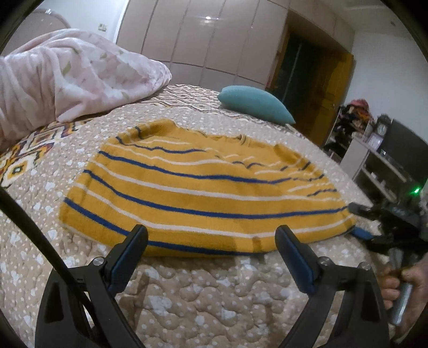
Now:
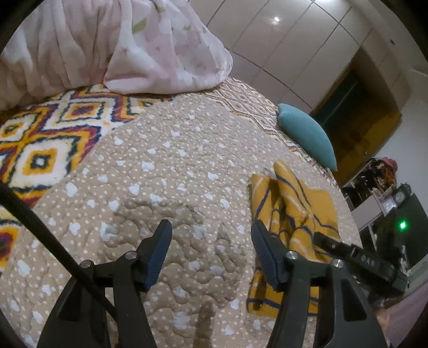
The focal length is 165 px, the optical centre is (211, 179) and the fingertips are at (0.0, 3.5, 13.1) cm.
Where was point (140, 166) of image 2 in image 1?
[74, 152]
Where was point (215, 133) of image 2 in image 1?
[140, 122]
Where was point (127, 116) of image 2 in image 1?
[72, 131]
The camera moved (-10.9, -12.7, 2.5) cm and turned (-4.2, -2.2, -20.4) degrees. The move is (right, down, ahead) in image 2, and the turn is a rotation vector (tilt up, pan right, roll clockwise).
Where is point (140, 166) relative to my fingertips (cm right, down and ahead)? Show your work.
In image 1: (74, 152)
Lens distortion: too large to triangulate
Estimated depth ~ 18.7 cm
Right of the camera ~ -8.7 cm
Down from the camera ~ -1.6 cm
From the fingertips = (right, down, depth) - fingertips = (-8.7, -1.6, 18.7) - (0.0, 3.5, 13.1) = (-8.7, -5.1, 5.6) cm
Between the fingers? no
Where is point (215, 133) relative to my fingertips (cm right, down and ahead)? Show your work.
In image 1: (140, 122)
Lens distortion: too large to triangulate
Estimated depth ~ 34.5 cm
Right of the camera ~ 0.8 cm
Down from the camera ~ -9.8 cm
From the fingertips = (right, down, depth) - fingertips = (0.8, -9.8, 34.5) - (0.0, 3.5, 13.1) = (0.8, -13.3, 21.4) cm
Between the fingers? no
